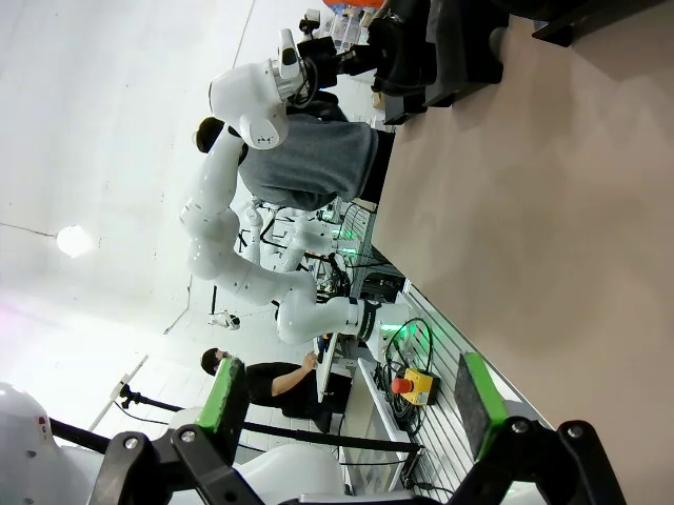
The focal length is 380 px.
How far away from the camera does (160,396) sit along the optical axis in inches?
134.39

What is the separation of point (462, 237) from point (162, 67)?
546.1 centimetres

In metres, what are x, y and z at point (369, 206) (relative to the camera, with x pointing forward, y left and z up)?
(2.140, -0.177, 0.303)

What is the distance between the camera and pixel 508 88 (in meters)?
0.522

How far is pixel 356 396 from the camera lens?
134.1cm

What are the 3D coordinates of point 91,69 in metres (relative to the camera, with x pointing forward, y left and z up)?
(4.188, 3.565, 2.749)

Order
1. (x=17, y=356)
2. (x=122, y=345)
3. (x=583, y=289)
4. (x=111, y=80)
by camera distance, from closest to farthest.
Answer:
(x=583, y=289)
(x=17, y=356)
(x=122, y=345)
(x=111, y=80)

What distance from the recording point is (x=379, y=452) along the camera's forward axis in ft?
3.367

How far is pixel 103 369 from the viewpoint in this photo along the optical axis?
134.79 inches

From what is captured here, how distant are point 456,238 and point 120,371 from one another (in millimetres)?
4012

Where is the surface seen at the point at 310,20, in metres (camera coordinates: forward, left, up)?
(0.578, 0.049, 0.422)

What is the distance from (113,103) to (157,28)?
1275mm

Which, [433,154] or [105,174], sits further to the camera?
[105,174]

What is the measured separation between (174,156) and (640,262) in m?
5.414

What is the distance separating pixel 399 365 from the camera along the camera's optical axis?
1054 mm

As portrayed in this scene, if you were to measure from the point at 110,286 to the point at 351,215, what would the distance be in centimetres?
411.7

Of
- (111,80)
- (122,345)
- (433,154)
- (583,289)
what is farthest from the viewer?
(111,80)

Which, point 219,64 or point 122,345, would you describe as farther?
point 219,64

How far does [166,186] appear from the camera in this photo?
486.2 centimetres

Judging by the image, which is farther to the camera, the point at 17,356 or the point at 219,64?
the point at 219,64

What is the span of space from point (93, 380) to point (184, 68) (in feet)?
13.775

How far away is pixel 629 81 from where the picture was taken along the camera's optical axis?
0.266 meters

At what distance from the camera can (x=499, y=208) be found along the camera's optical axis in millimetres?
509
